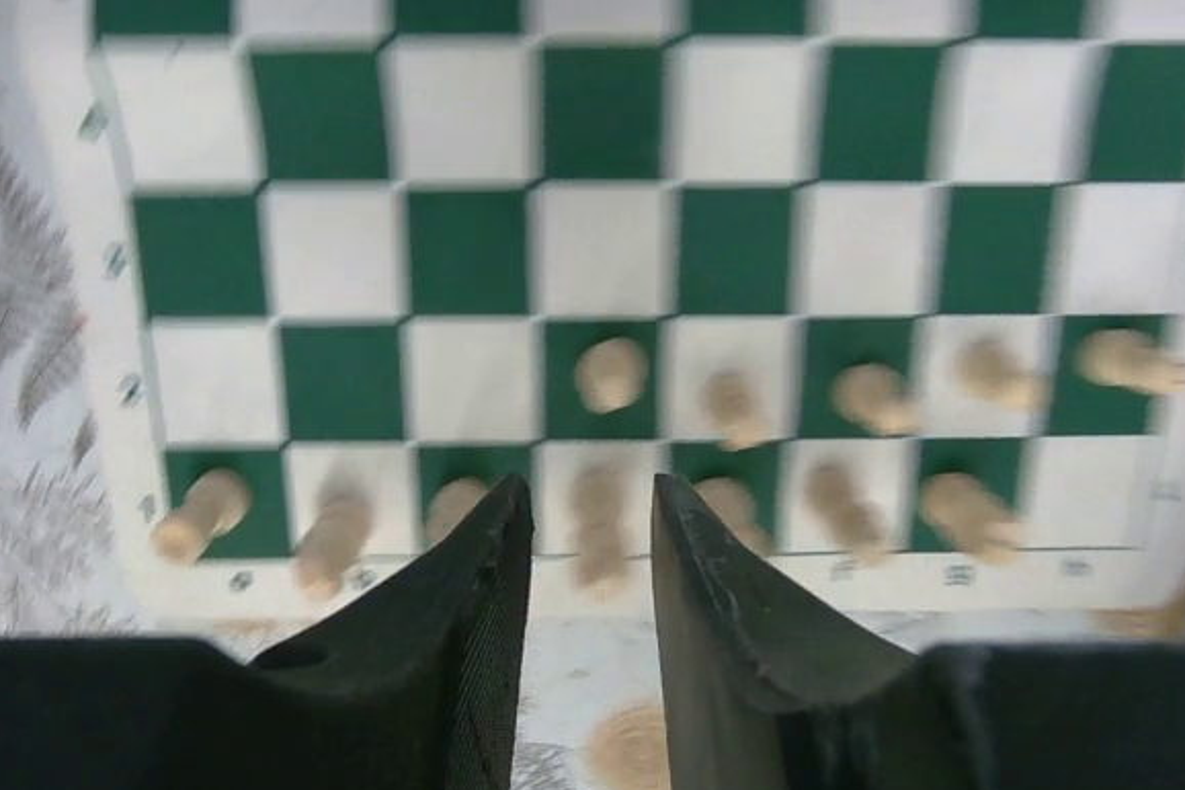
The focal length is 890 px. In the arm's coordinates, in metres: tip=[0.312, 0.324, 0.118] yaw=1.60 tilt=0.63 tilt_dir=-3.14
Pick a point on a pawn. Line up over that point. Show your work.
Pawn: pixel (212, 509)
Where the gripper would land: (592, 363)
Offset right in the image ≈ -0.108 m
Offset up in the image ≈ -0.040 m
Image right, in the arm's axes = (cos(yaw), sin(yaw)) = (cos(1.60), sin(1.60)) = (-0.029, 1.000)
Image up, in the arm's axes = (-sin(yaw), cos(yaw)) = (-1.000, -0.029)
Move = offset right · image right + offset up · image up = -0.108 · (-0.029, 1.000) + (-0.040) · (-1.000, -0.029) = (0.043, -0.107) m
New position = tip + move = (0.312, 0.324) + (0.043, -0.107) = (0.355, 0.217) m
Distance to move = √(0.043² + (-0.107)²) = 0.115 m
Lined up before moving (within 0.02 m)? 0.115 ≥ 0.02, so no
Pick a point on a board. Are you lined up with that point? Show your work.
Board: pixel (792, 134)
Where the gripper would land: (592, 363)
Offset right in the image ≈ 0.055 m
Offset up in the image ≈ 0.061 m
Image right, in the arm's axes = (cos(yaw), sin(yaw)) = (cos(1.60), sin(1.60)) = (-0.029, 1.000)
Image up, in the arm's axes = (-sin(yaw), cos(yaw)) = (-1.000, -0.029)
Move = offset right · image right + offset up · image up = 0.055 · (-0.029, 1.000) + 0.061 · (-1.000, -0.029) = (-0.063, 0.053) m
New position = tip + move = (0.312, 0.324) + (-0.063, 0.053) = (0.249, 0.377) m
Distance to move = √((-0.063)² + 0.053²) = 0.082 m
Lined up (within 0.02 m)? 0.082 ≥ 0.02, so no
